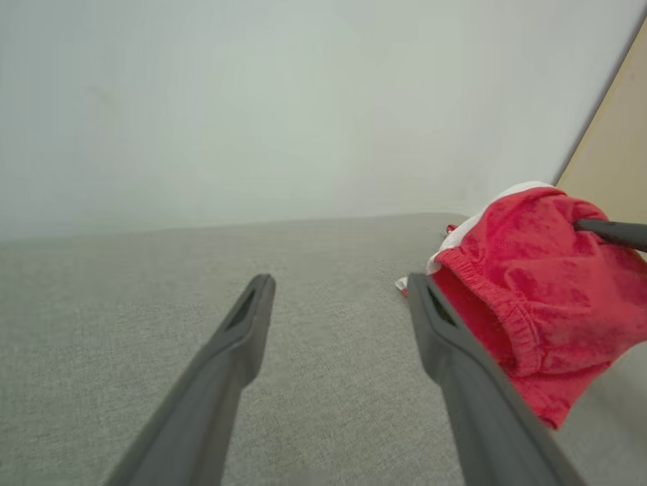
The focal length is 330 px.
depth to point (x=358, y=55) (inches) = 22.9
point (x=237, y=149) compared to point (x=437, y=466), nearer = point (x=437, y=466)
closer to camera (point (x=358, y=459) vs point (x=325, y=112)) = point (x=358, y=459)
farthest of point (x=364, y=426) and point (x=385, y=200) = point (x=385, y=200)
